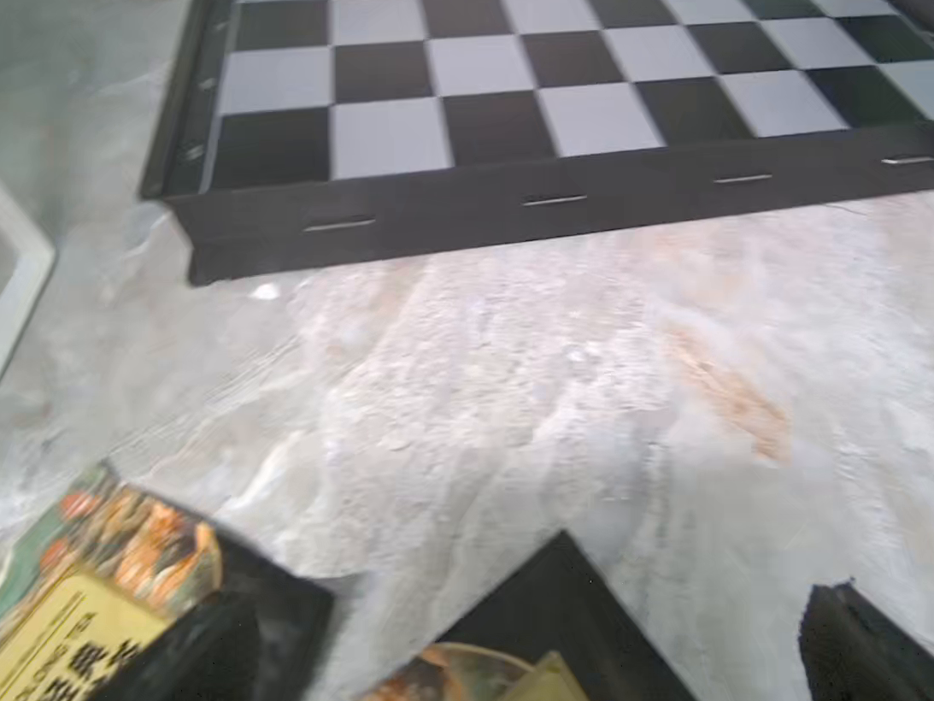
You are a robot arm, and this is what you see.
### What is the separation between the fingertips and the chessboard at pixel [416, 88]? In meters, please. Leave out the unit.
0.183

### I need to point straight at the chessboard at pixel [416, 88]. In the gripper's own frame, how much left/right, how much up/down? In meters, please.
left by 0.042; up by 0.053

